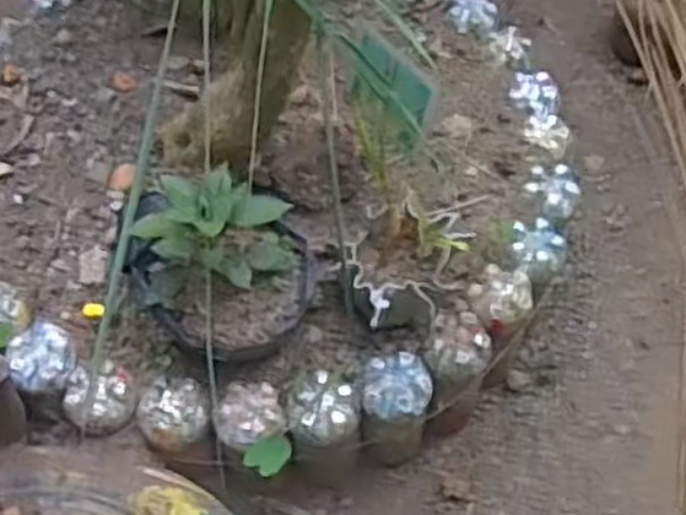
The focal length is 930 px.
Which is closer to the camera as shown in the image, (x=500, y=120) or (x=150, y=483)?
(x=150, y=483)

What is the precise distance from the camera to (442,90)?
138.8 centimetres

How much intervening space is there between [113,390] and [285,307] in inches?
9.30

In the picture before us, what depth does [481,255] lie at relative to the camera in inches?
47.59

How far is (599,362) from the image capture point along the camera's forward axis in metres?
1.36

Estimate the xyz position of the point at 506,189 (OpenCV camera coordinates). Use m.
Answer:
(0.225, -0.094, 1.278)

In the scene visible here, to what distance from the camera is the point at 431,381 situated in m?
1.14

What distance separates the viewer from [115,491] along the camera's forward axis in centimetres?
111.5

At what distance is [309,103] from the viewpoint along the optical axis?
4.361 ft

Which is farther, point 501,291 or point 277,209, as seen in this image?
point 501,291

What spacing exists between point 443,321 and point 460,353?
0.149ft

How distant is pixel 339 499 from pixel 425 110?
0.53 metres

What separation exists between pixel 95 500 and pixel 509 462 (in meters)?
0.57

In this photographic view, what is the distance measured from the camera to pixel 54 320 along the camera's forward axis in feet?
3.92

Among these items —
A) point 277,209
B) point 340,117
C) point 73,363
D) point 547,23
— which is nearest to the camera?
point 277,209

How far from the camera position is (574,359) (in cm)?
136.1

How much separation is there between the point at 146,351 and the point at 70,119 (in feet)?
1.31

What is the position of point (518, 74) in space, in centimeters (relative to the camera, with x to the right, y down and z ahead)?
(26.4, -27.6, 139.6)

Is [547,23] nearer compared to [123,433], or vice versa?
[123,433]

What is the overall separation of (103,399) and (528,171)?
0.64m

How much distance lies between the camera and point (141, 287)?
110.6cm

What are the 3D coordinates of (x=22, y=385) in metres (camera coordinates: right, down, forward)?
(-0.388, 0.156, 1.121)

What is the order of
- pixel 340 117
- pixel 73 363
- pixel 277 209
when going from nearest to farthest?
pixel 277 209 < pixel 73 363 < pixel 340 117
